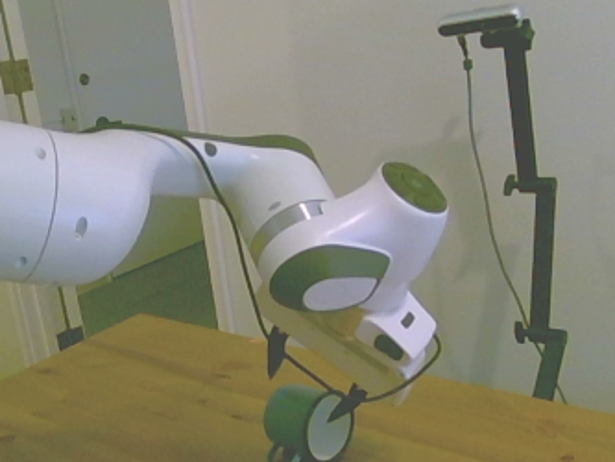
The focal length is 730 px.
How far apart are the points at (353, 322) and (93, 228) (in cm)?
32.9
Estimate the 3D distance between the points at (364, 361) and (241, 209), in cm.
22.4
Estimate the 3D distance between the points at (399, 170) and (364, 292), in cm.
11.2
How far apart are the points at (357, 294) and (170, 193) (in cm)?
18.7
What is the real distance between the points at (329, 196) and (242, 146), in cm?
9.2
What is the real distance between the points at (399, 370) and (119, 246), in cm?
36.1
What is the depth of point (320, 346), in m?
0.80
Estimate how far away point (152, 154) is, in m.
0.56
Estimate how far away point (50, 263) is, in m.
0.48
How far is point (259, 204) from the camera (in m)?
0.66
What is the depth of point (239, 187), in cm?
67.6
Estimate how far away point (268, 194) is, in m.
0.65
